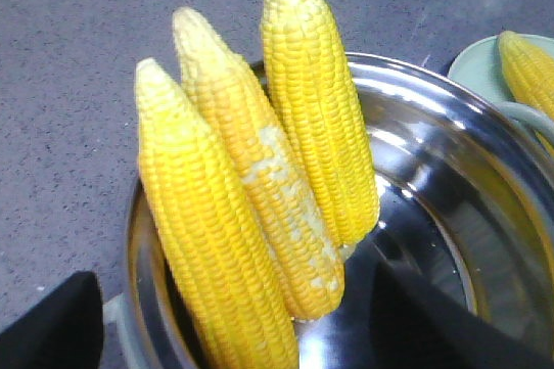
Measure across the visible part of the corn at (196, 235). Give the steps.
Physical span ≈ 4.5 cm
Endpoints: (163, 247), (253, 215)
Span in the image = √((253 - 163)² + (247 - 215)²) = 96 px
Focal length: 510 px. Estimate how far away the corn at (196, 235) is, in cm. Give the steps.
Distance = focal length × physical span / span in the image = 510 × 4.5 / 96 = 23.9 cm
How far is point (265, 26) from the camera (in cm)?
25.8
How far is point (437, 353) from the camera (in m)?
0.09
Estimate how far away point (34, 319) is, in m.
0.09
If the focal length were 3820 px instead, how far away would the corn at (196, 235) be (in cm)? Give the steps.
Distance = focal length × physical span / span in the image = 3820 × 4.5 / 96 = 179.1 cm
